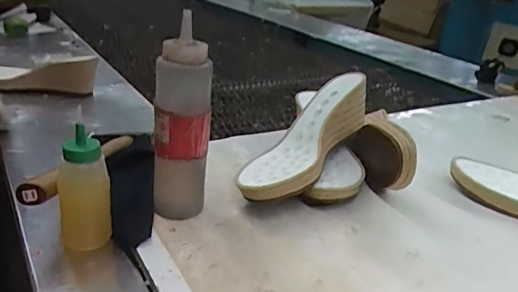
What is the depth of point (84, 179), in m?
0.46
